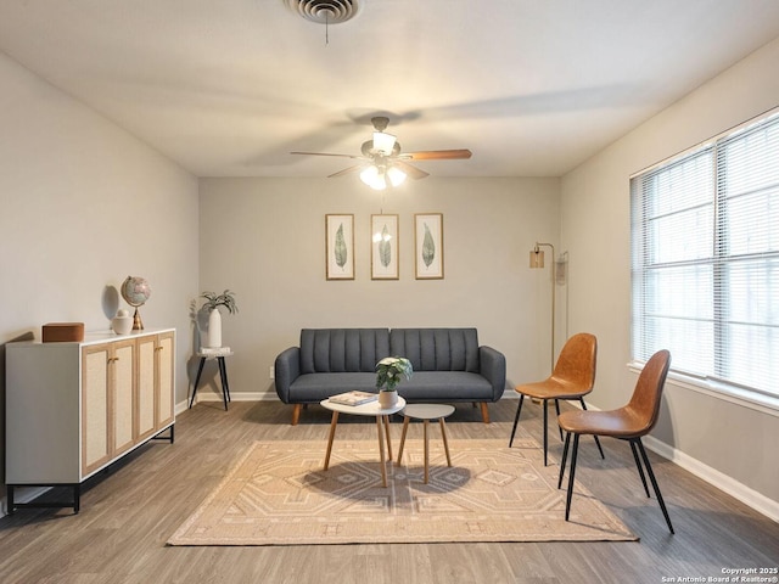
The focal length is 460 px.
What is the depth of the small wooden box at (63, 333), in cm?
268.9
